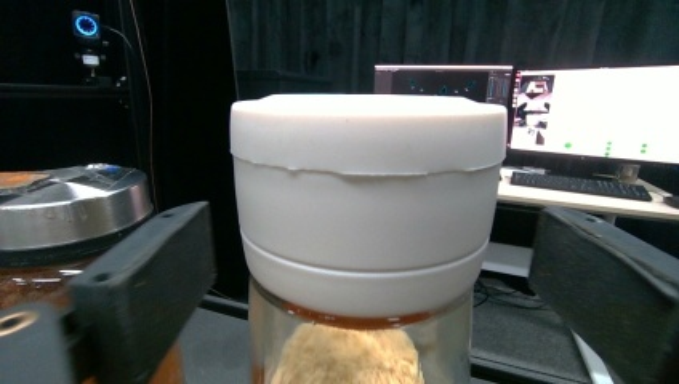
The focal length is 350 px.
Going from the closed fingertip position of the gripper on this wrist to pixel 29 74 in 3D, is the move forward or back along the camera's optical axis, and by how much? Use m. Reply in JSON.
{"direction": "forward", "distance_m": 0.856}

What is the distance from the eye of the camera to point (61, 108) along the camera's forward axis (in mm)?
1044

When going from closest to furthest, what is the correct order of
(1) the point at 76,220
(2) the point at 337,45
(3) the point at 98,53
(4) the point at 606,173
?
(1) the point at 76,220 → (3) the point at 98,53 → (4) the point at 606,173 → (2) the point at 337,45

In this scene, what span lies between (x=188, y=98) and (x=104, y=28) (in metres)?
0.319

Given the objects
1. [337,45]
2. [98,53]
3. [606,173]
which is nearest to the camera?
[98,53]

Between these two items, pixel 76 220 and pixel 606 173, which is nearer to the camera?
pixel 76 220

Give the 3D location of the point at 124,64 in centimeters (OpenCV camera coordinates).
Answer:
(-74.6, -44.1, 120.1)

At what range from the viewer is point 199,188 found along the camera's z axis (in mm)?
1358

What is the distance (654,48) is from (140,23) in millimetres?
1964

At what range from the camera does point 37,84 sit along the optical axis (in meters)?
0.990

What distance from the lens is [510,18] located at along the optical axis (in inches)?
61.11

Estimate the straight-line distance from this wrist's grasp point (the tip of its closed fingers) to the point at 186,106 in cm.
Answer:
132.5

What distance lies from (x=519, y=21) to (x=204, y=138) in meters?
1.443

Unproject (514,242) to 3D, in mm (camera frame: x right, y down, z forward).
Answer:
(714, 206, 1409)

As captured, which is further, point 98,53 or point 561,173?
point 561,173

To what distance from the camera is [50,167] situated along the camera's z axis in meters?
1.040

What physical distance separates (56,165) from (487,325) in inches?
70.21

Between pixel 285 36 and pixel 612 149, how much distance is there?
1699 mm

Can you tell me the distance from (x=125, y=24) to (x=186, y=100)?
29.8cm

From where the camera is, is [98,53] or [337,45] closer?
[98,53]

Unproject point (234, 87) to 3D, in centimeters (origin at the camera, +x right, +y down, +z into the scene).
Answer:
(-35.6, -35.7, 118.7)

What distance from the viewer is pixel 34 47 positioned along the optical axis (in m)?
0.974

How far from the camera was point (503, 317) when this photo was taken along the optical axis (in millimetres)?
1647

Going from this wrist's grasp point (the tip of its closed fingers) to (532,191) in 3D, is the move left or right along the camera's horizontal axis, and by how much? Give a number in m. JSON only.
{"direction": "right", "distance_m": 0.657}

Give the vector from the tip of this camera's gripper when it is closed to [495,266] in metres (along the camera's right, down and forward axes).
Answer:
(0.666, 0.316, 1.383)

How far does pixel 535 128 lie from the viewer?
1429 mm

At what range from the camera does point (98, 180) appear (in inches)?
4.31
